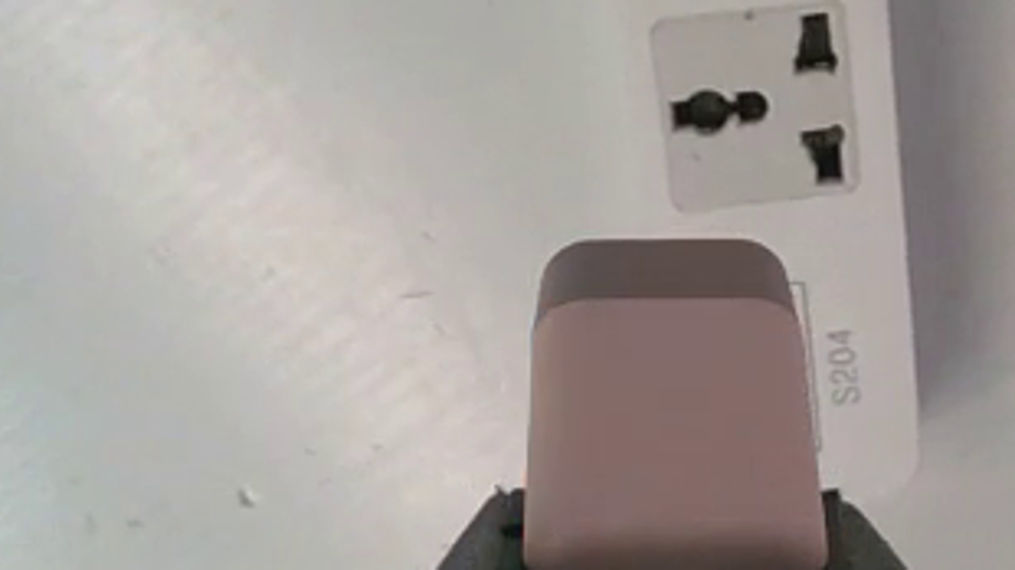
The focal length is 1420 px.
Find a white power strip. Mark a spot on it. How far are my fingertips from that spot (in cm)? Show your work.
Where the fingertips would meet: pixel (681, 521), depth ≈ 14.9 cm
White power strip: pixel (748, 14), depth ≈ 24.2 cm
Ahead = object depth - fingertip depth = 24.2 - 14.9 = 9.3 cm
Right of the fingertips ≈ 1.0 cm
Down from the fingertips ≈ -7.6 cm
Distance = √(ahead² + right² + down²) = √(9.3² + 1.0² + (-7.6)²) = 12.1 cm
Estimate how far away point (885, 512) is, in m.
0.304
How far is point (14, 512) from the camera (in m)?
0.319
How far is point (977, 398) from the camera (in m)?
0.295
